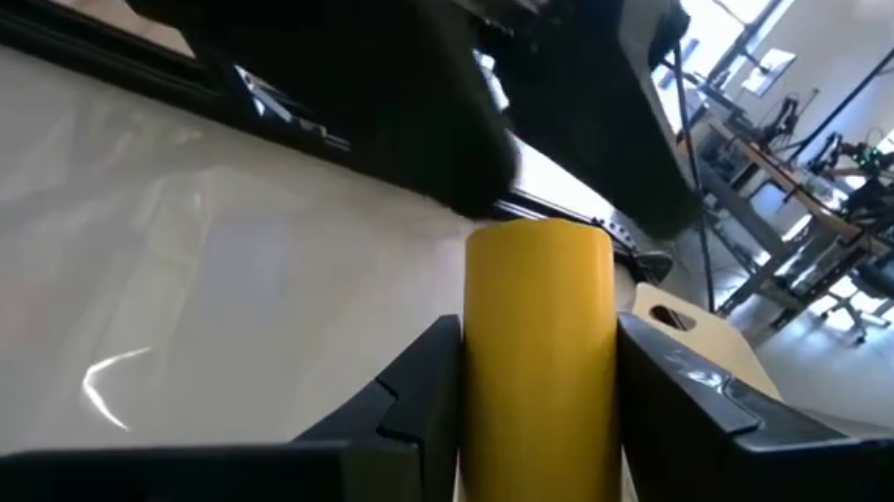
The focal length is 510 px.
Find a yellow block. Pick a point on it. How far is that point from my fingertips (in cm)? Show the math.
Where the fingertips would meet: pixel (548, 342), depth ≈ 10.9 cm
Yellow block: pixel (540, 438), depth ≈ 8.2 cm
Forward = object depth - fingertip depth = 8.2 - 10.9 = -2.7 cm
Right of the fingertips ≈ -0.4 cm
Down from the fingertips ≈ 1.1 cm
Distance = √(forward² + right² + down²) = √((-2.7)² + (-0.4)² + 1.1²) = 2.9 cm
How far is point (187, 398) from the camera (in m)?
0.261
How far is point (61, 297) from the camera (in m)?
0.266
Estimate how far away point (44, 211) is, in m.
0.299
